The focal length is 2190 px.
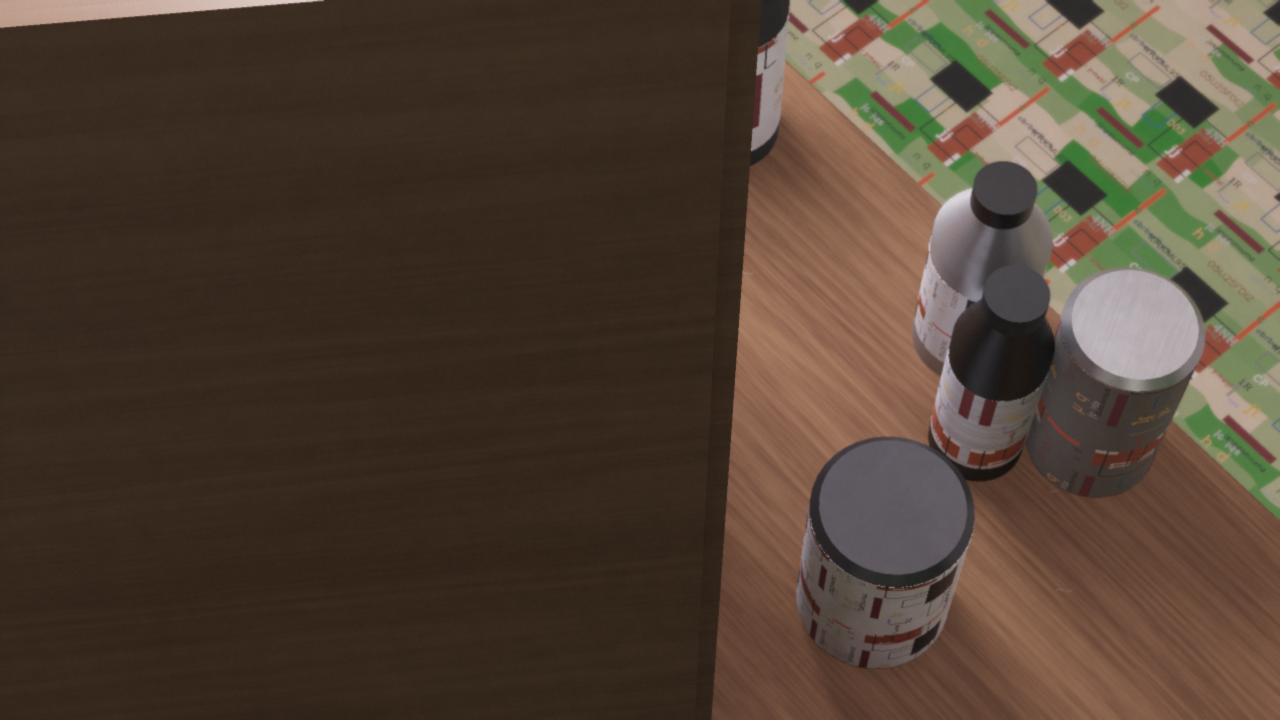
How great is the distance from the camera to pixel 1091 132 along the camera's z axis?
229.7 centimetres

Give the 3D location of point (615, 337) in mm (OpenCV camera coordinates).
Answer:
(-7, -6, 604)

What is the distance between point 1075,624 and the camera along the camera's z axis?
3.497 feet

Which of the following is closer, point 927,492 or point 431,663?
point 431,663

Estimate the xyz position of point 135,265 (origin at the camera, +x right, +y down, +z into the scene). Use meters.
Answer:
(-0.126, -0.024, 0.547)

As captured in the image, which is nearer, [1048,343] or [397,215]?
[397,215]

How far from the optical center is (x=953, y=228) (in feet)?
3.426

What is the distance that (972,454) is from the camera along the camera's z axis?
1.078m

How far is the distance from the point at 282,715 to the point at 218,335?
0.960ft

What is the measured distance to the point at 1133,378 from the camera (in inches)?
39.08

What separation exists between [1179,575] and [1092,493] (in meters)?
0.058

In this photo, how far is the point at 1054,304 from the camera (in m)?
2.197

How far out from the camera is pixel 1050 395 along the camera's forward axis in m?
1.047

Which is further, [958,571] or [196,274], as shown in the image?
[958,571]

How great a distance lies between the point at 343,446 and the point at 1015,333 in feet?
1.412

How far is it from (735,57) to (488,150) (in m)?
0.063

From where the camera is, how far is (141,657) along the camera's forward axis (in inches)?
30.35
